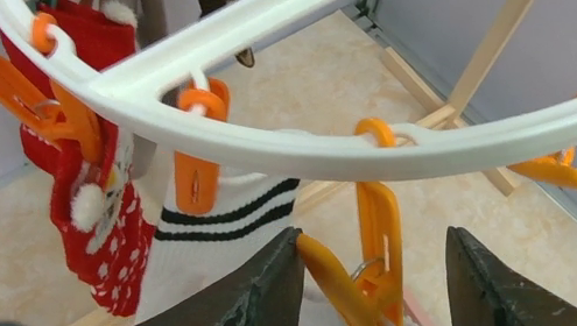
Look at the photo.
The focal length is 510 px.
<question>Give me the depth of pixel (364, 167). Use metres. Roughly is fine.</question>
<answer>0.13 m.</answer>
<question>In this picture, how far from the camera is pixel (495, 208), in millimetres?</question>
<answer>622 mm.</answer>
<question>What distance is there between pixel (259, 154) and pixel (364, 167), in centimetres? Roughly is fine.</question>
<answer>3 cm.</answer>
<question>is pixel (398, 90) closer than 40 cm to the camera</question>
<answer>Nope.</answer>
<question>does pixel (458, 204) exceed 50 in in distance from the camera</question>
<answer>Nope.</answer>
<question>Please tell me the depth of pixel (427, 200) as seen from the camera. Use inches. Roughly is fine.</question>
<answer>24 in.</answer>
